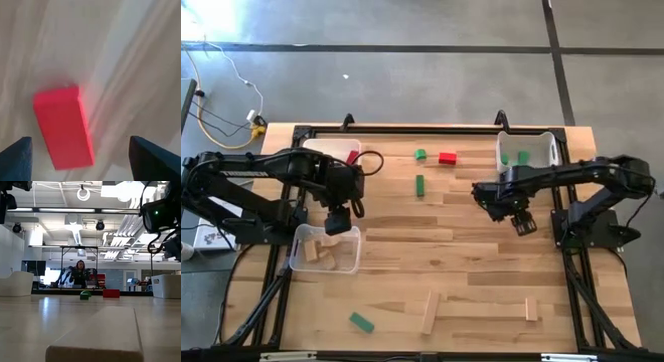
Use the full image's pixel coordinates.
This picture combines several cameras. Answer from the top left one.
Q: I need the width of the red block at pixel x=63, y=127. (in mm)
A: Around 33 millimeters
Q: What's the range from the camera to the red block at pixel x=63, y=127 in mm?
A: Around 163 millimeters
